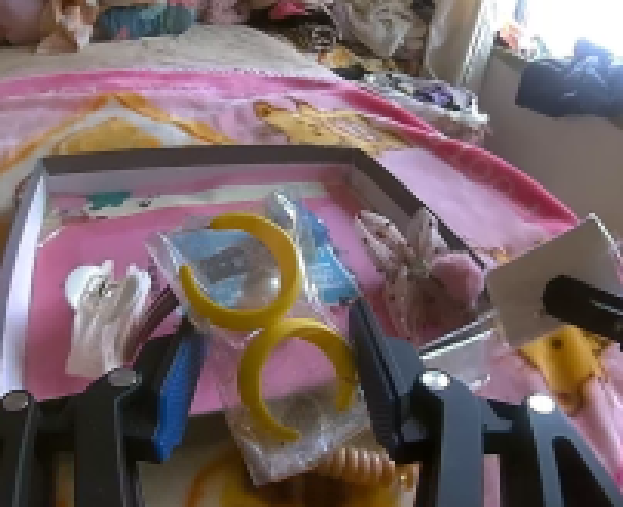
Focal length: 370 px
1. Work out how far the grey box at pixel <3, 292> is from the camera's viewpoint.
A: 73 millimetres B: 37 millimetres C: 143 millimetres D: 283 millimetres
C
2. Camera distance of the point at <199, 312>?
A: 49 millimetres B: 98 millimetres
B
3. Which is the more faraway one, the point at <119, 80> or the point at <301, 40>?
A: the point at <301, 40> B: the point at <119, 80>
A
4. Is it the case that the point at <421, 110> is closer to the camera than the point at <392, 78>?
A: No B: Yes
B
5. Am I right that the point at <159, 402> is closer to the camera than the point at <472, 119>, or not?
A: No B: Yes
B
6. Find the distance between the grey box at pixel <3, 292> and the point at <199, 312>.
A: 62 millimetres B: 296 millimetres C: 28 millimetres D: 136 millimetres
D
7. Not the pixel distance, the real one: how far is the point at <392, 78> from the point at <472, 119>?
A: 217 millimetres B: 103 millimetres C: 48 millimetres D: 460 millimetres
D
